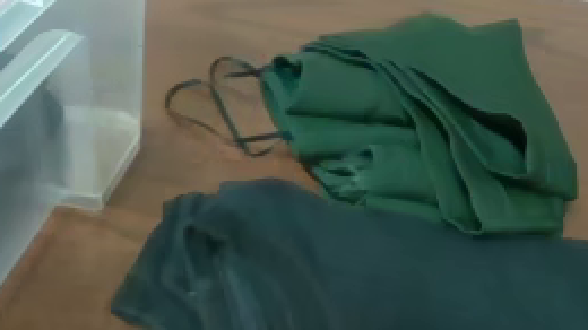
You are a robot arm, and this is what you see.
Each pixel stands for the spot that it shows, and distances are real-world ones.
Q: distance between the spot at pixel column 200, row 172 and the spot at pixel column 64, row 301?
about 0.104m
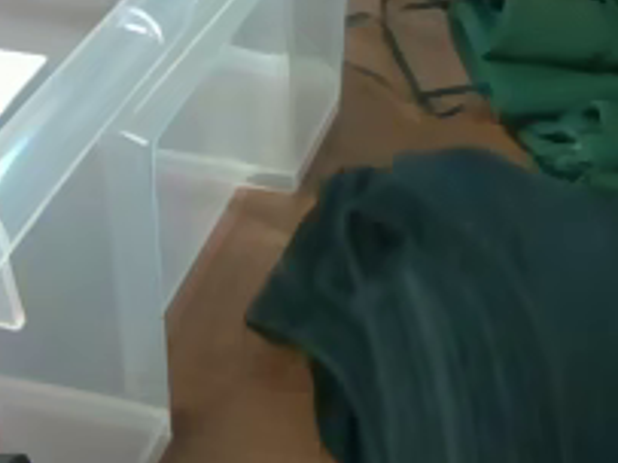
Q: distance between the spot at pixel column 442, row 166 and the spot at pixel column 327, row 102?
about 0.080m
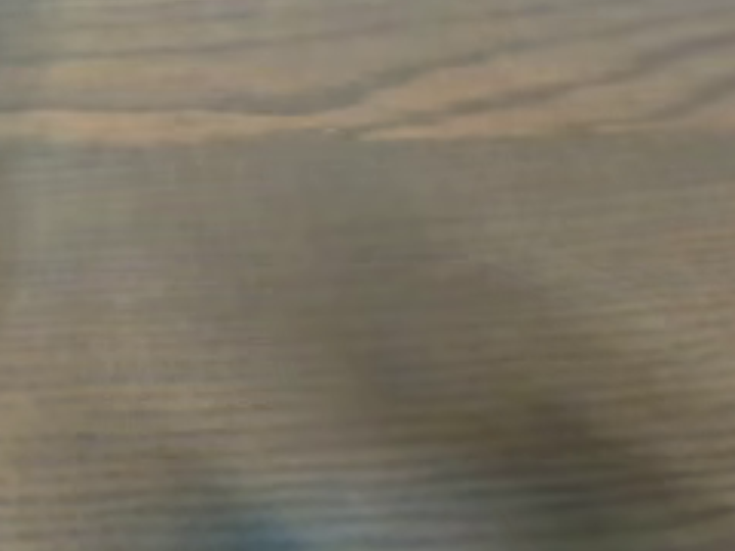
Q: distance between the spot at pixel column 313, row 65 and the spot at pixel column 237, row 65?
about 0.026m
